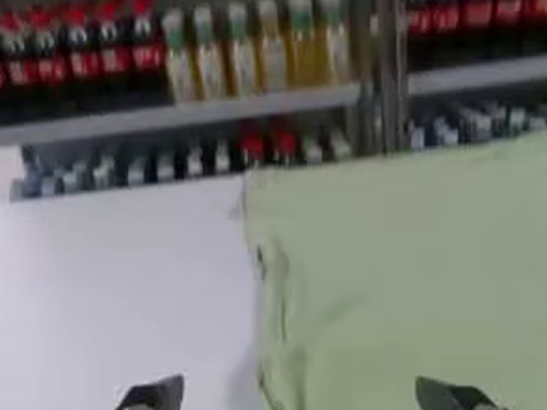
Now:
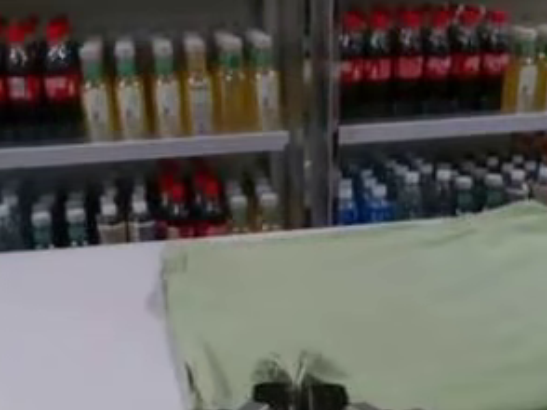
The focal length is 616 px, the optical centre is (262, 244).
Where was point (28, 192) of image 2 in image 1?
[124, 156]
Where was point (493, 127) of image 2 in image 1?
out of view
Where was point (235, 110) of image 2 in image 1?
[307, 68]
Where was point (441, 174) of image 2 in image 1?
[515, 117]
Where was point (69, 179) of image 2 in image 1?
[159, 142]
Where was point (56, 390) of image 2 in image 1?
[156, 278]
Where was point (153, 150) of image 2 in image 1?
[233, 110]
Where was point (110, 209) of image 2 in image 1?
[196, 167]
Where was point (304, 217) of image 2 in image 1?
hidden
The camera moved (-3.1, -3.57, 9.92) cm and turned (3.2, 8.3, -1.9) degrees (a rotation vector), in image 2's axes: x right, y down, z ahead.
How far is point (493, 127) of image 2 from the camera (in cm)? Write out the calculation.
Match in image 1: out of view, so can't triangulate
Depth by eye ≈ 144.2 cm
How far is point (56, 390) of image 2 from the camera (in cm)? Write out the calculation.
Match in image 1: (156, 278)
Lens distortion: small
Corrected for the turn = (156, 278) rotated by (-3.2, -8.3, 1.9) degrees = (59, 309)
Parallax in y = 309 − 390 = -81 px
Pixels from centre = 309 − 244 = 65 px
Depth = (focal length × move down − pixels from centre × move ahead) / parallax = (616 × (-3.57) − 65 × 9.92) / (-81) = (-2199.12 − 644.8) / (-81) = -2843.92 / (-81) = 35.1 cm
